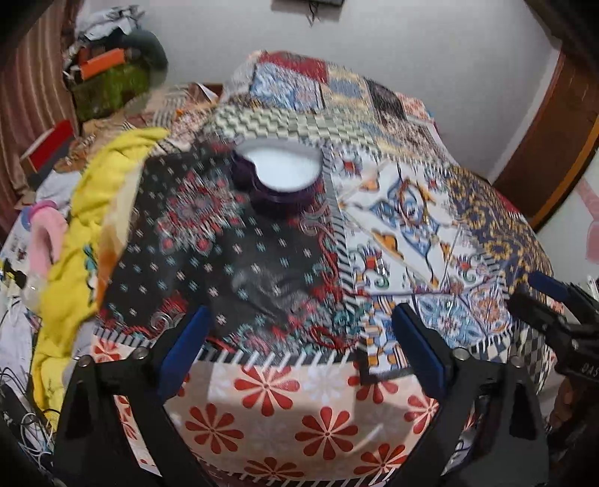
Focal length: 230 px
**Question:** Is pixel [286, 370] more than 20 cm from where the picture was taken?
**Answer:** No

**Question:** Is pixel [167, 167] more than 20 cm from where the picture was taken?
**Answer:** Yes

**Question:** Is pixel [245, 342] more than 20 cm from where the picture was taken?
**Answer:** No

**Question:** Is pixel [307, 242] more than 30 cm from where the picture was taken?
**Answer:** No

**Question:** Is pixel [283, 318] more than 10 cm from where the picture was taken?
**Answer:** Yes

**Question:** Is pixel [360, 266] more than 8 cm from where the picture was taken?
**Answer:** Yes

